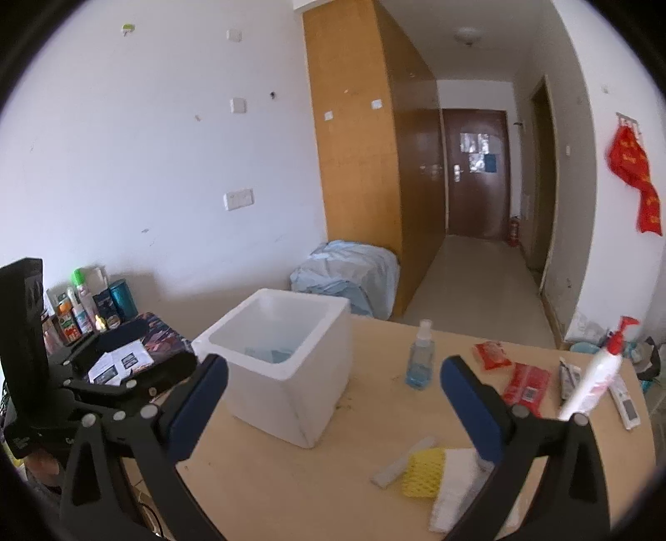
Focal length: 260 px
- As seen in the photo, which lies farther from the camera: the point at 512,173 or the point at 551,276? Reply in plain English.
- My answer is the point at 512,173.
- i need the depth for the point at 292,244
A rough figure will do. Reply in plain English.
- It's 161 centimetres away.
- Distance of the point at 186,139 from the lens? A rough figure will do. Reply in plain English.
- The camera is 86 centimetres from the point at 186,139.
